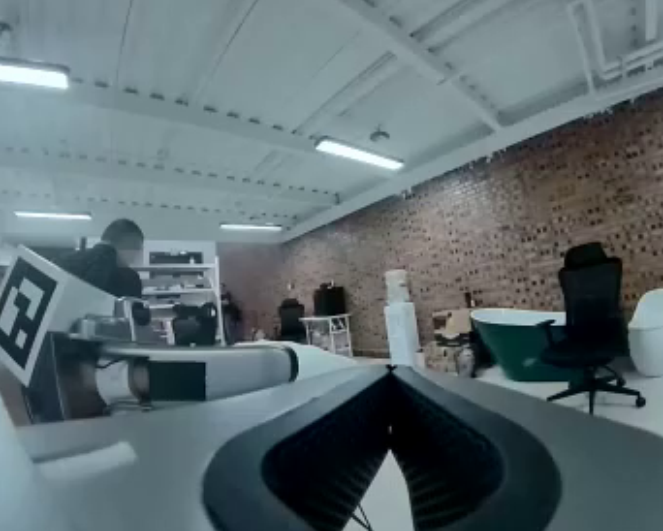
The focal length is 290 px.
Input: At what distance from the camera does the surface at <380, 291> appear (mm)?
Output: 4445 mm
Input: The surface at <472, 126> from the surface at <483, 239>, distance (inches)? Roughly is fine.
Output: 56 in
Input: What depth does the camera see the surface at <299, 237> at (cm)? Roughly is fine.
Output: 628 cm
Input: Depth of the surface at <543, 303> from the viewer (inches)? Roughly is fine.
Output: 100 in
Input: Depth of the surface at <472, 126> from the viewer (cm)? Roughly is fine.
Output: 305 cm
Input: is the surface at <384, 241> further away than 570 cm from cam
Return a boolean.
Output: false
